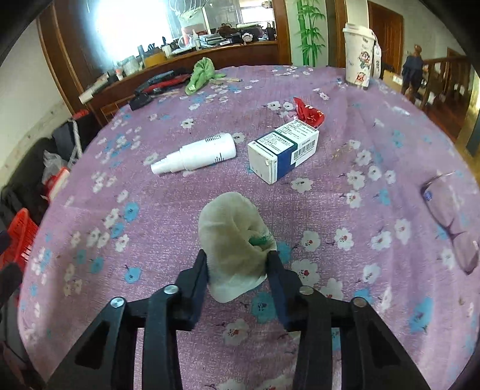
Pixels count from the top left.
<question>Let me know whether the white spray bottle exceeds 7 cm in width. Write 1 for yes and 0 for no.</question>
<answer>0</answer>
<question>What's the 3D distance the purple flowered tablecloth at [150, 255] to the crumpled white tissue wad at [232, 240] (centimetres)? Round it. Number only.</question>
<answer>10</answer>
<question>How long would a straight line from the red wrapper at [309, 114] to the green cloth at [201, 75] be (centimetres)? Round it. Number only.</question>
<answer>36</answer>
